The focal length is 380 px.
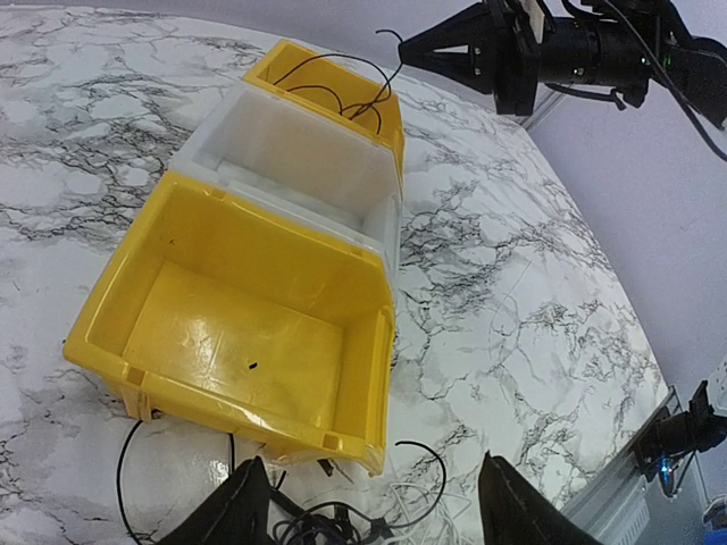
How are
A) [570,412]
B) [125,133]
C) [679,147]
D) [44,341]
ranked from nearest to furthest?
[44,341] < [125,133] < [570,412] < [679,147]

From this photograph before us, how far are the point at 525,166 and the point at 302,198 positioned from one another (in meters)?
0.531

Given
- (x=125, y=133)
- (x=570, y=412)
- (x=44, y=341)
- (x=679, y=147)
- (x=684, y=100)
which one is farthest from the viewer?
(x=679, y=147)

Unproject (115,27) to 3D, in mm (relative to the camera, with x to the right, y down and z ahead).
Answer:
(-322, -318, 336)

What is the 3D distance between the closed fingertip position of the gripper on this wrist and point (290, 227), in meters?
0.156

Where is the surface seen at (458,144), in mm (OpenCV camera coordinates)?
(140, -216, 577)

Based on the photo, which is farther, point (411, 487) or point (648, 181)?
point (648, 181)

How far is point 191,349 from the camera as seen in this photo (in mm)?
221

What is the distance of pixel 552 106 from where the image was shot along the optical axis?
0.830 meters

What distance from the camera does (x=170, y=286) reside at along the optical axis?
234mm

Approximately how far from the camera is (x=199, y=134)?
8.47 inches

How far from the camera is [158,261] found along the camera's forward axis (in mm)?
221

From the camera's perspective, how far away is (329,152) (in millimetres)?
308

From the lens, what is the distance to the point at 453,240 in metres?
0.426

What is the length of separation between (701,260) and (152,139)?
888 millimetres

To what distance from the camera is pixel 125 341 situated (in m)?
0.193

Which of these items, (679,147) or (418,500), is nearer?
(418,500)

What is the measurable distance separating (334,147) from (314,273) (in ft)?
0.405

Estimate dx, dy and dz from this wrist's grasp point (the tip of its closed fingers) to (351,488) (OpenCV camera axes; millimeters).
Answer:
(-14, 85, 135)

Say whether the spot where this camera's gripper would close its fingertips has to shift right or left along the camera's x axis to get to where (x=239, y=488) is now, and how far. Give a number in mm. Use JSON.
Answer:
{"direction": "left", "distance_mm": 31}

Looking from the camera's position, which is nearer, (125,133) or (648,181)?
(125,133)

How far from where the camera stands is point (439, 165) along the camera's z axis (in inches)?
19.90

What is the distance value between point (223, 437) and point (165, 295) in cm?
9.9

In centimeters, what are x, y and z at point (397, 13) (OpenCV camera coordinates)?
(4.5, -45.7, 54.8)

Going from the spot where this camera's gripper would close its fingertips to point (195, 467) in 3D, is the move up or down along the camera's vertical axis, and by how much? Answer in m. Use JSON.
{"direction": "down", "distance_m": 0.055}

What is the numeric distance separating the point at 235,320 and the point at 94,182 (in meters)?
0.163

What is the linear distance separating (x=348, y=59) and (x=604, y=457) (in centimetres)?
68.6
